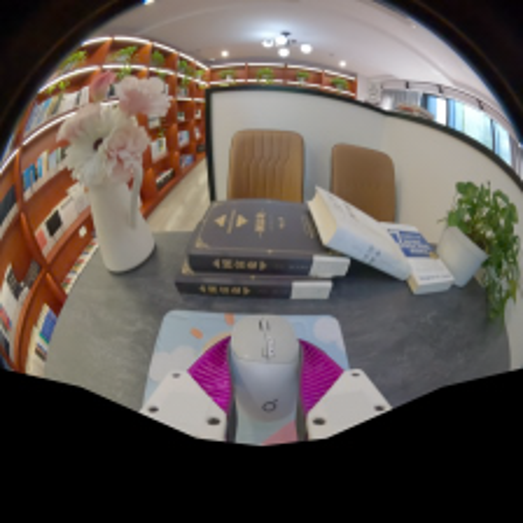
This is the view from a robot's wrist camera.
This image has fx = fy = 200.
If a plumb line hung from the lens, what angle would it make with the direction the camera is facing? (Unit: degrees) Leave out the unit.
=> 47
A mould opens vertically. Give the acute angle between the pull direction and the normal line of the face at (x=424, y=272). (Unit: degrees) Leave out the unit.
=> 2
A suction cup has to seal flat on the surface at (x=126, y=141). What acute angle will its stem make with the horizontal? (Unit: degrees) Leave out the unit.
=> 1
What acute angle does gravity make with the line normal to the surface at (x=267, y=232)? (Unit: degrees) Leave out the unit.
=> 1
